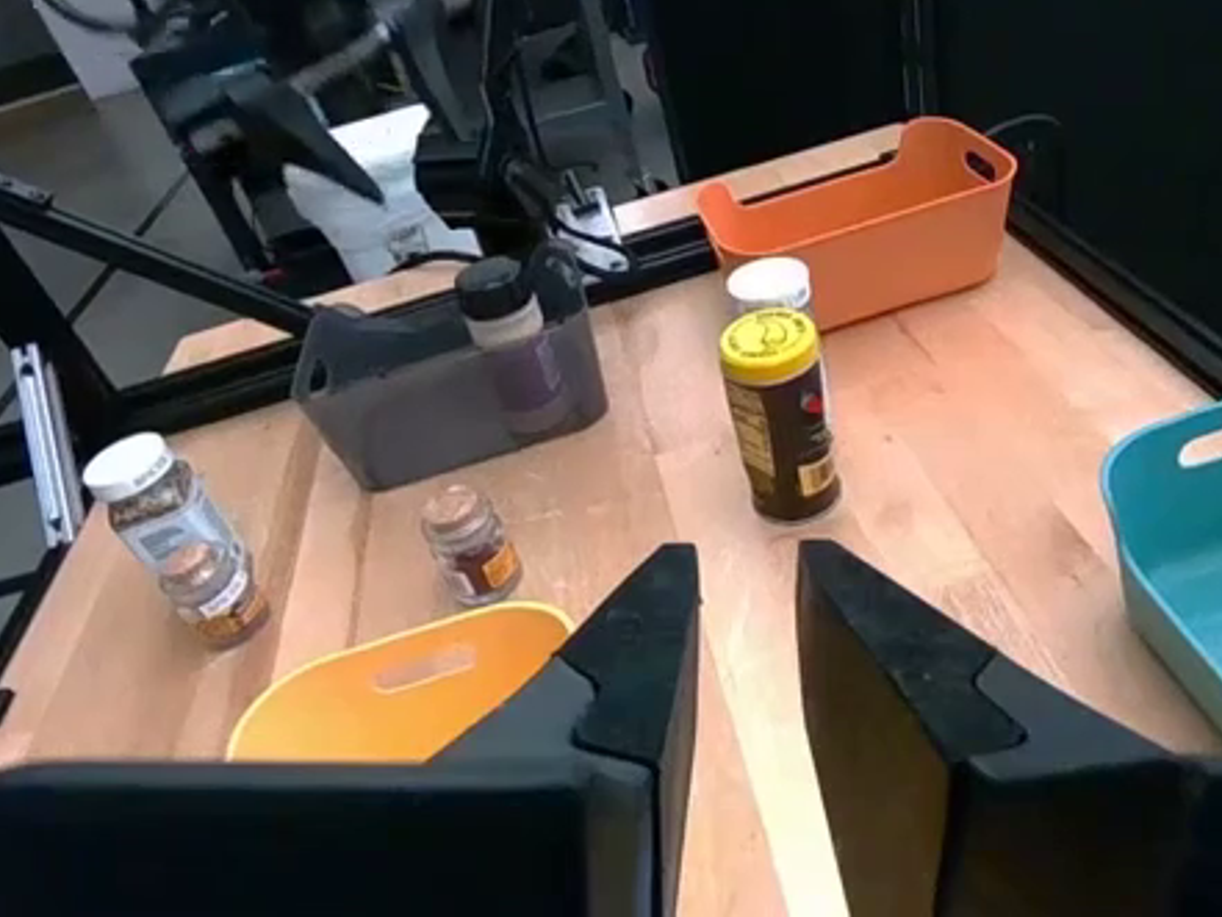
### Across, is the yellow-lidded jar at (x=774, y=336) bigger than 3 centimetres? Reply YES or NO.
YES.

### What size is the yellow-lidded jar at (x=774, y=336) along its longest edge, in centimeters? Digits only.
11.4

### How far is the yellow-lidded jar at (x=774, y=336) from where the picture was taken, in centimeters? Digits only.
43.4

